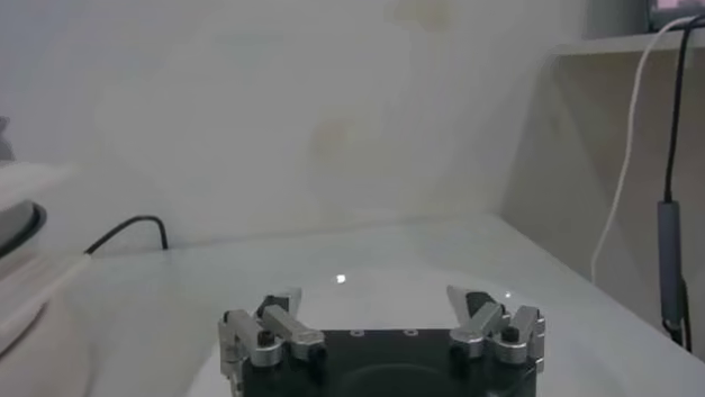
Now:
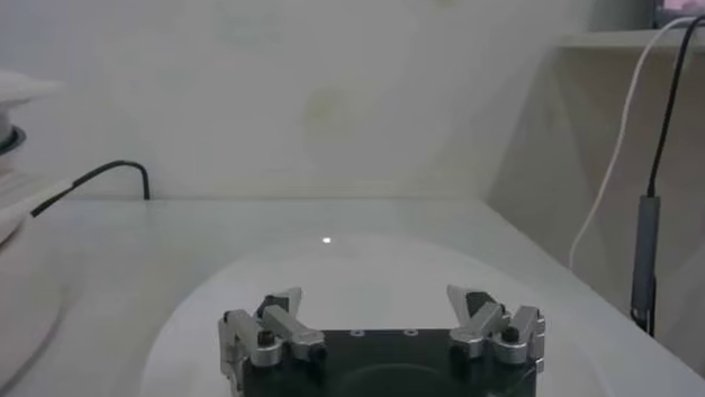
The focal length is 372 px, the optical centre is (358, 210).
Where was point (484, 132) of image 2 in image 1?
[490, 149]
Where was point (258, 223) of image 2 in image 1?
[273, 264]
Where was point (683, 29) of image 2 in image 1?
[680, 31]
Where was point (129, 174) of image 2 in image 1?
[146, 227]
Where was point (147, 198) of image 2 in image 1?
[166, 248]
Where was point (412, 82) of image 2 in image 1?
[412, 109]
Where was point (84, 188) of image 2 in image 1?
[104, 247]
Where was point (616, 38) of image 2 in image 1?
[613, 46]
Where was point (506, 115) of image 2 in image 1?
[511, 130]
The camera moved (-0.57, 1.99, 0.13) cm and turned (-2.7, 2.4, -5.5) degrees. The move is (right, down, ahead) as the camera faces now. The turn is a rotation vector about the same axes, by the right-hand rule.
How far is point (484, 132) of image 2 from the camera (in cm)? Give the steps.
Match in image 1: (490, 149)
Lens distortion: small
Without the rotation = (490, 149) rotated by (2.7, -2.4, 5.5) degrees = (480, 144)
Shift in y = 144 − 132 = 12 px
Pixels from centre = 144 − 210 = -66 px
Depth = (focal length × move down − pixels from centre × move ahead) ÷ shift = (372 × 1.99 − (-66) × 0.13) ÷ 12 = (740.28 − (-8.58)) ÷ 12 = 748.86 ÷ 12 = 62.4 cm
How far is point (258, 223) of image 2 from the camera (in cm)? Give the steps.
Match in image 1: (273, 264)
Lens distortion: small
Without the rotation = (273, 264) rotated by (2.7, -2.4, 5.5) degrees = (253, 238)
Shift in y = 238 − 223 = 15 px
Pixels from centre = 238 − 210 = 28 px
Depth = (focal length × move down − pixels from centre × move ahead) ÷ shift = (372 × 1.99 − 28 × 0.13) ÷ 15 = (740.28 − 3.64) ÷ 15 = 736.64 ÷ 15 = 49.1 cm
